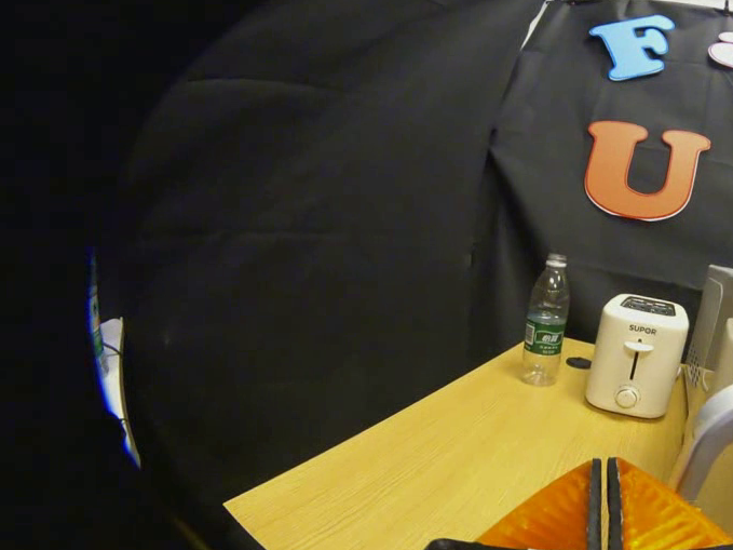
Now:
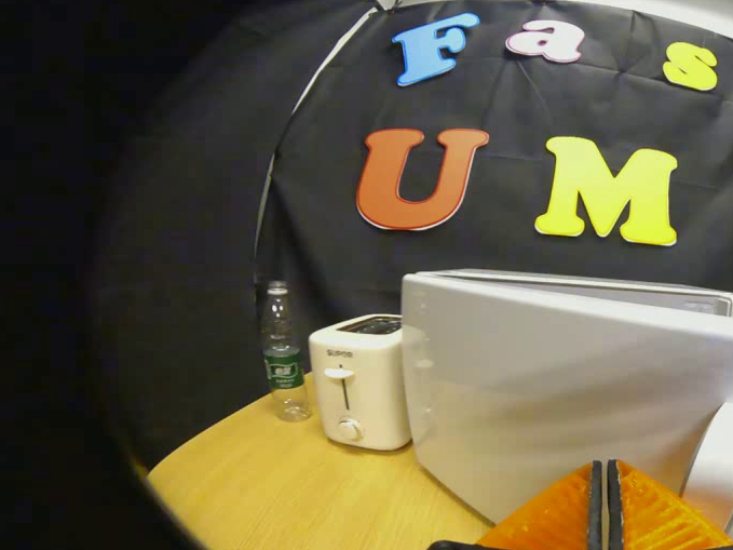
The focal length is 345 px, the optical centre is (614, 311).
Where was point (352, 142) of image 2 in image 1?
[574, 128]
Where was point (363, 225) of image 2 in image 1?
[592, 209]
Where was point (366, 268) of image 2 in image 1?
[594, 249]
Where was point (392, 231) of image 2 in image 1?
[621, 218]
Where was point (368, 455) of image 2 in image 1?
[629, 421]
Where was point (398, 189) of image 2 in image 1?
[627, 180]
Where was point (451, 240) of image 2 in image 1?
[676, 234]
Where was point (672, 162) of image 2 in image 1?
out of view
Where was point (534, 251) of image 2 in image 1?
out of view
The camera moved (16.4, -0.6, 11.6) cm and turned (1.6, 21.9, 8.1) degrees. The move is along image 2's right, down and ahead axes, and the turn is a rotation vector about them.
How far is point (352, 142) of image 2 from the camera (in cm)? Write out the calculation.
Same point in image 1: (574, 128)
Lens distortion: too large to triangulate
Depth by eye ~ 52.8 cm
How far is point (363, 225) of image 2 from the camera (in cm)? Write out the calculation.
Same point in image 1: (592, 209)
Lens distortion: too large to triangulate
Depth by eye ~ 57.0 cm
